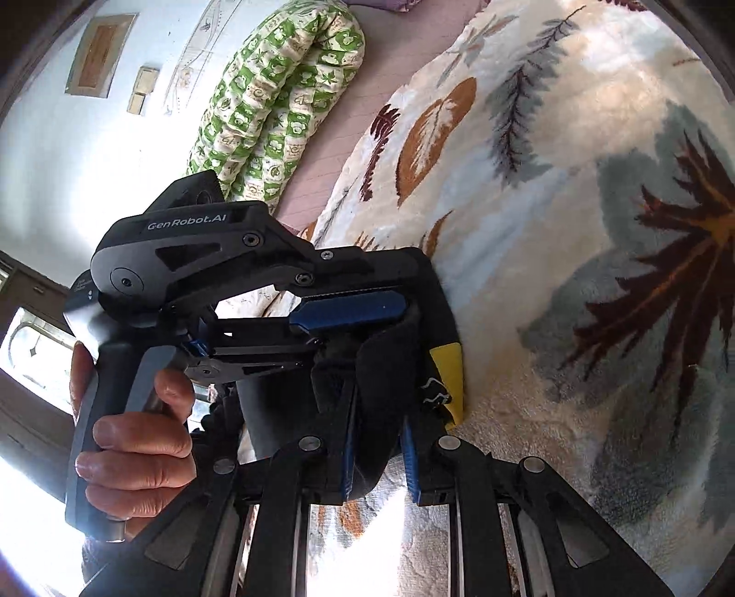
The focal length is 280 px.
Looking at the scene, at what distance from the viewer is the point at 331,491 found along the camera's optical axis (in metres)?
0.064

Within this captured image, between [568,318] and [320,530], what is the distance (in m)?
0.221

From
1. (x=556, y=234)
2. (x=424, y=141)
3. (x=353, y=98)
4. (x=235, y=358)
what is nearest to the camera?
(x=556, y=234)

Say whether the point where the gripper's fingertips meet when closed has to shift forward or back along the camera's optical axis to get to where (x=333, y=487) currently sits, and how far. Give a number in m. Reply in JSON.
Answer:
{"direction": "back", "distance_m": 0.064}

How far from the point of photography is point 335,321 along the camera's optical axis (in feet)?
0.409

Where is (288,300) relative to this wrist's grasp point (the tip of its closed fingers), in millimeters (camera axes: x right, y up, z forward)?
(-154, 62, 357)

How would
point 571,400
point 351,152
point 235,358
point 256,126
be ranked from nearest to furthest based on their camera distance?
point 571,400
point 235,358
point 256,126
point 351,152

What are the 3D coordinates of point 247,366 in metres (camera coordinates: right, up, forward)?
(-0.067, -0.027, 0.138)

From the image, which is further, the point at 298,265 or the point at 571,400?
the point at 298,265

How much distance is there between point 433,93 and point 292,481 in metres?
0.397

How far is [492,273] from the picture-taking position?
131 millimetres

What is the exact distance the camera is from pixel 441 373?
0.124 metres

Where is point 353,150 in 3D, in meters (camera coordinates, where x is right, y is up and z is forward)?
(-0.037, 0.298, 0.449)

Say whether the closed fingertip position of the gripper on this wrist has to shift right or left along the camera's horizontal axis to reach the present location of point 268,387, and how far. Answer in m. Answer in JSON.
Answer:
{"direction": "left", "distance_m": 0.062}

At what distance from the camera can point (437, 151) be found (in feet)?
0.725

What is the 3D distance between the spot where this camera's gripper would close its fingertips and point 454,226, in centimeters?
11.4

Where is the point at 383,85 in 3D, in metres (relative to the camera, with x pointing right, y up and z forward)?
(0.016, 0.381, 0.355)

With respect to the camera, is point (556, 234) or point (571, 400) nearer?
point (571, 400)

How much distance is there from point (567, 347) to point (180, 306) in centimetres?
16.3

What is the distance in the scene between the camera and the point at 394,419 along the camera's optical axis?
0.109 m

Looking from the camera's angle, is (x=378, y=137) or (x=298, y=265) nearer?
(x=298, y=265)

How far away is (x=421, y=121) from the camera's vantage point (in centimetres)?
27.2

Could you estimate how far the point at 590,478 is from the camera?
2.47 inches

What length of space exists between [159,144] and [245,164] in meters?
0.540

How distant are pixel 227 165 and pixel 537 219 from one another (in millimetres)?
447

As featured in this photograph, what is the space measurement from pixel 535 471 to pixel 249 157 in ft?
1.763

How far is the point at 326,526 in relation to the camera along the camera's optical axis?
0.556 ft
